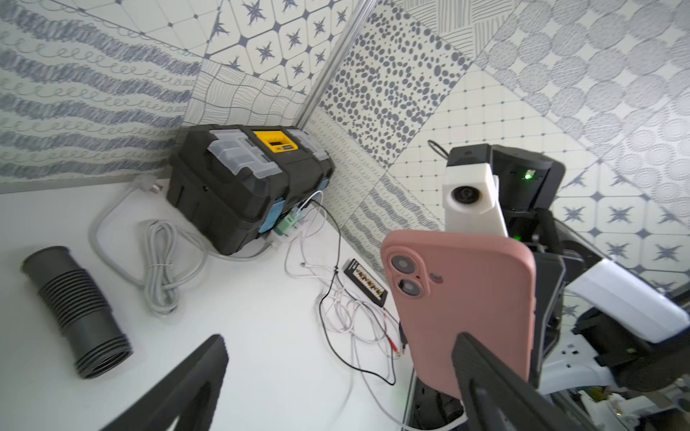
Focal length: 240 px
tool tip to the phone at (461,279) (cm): 7.2
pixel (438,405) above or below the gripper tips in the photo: below
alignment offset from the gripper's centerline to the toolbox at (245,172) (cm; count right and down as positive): [-17.0, 5.2]
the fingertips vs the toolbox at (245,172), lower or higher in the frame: lower
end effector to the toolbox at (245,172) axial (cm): 35.3
